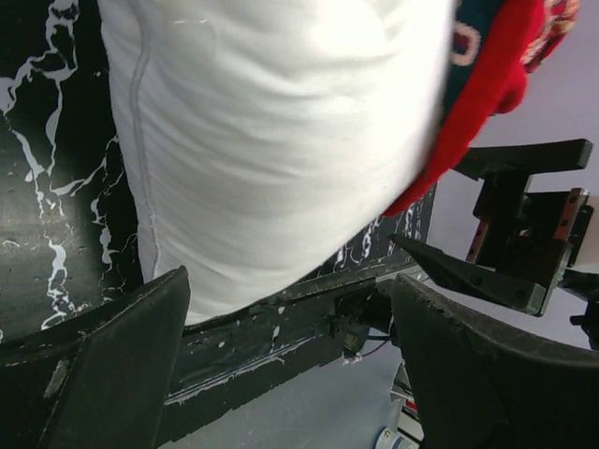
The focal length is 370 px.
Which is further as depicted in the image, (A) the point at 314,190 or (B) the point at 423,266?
(B) the point at 423,266

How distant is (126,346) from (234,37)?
0.105 m

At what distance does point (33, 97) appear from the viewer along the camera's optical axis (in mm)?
225

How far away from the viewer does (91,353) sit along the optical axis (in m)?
0.077

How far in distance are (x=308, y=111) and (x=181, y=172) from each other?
70 mm

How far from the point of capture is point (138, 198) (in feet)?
0.707

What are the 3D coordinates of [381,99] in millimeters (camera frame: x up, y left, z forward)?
(58, -41, 167)

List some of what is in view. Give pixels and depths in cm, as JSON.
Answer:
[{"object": "pillow", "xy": [281, 140], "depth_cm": 15.6}, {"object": "pillowcase", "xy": [487, 84], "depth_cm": 18.3}]

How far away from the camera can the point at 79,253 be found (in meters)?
0.267

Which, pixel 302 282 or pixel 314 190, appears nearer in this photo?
pixel 314 190

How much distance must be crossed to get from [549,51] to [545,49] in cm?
2.1

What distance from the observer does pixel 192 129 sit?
158 mm

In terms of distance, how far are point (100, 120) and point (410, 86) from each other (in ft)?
0.687

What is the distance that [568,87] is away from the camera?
0.678 m

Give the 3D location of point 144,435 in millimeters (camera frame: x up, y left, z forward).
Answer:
(-60, 43, 105)

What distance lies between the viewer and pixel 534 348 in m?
0.067

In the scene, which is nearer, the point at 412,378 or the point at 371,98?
the point at 412,378

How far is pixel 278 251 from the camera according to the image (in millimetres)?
207
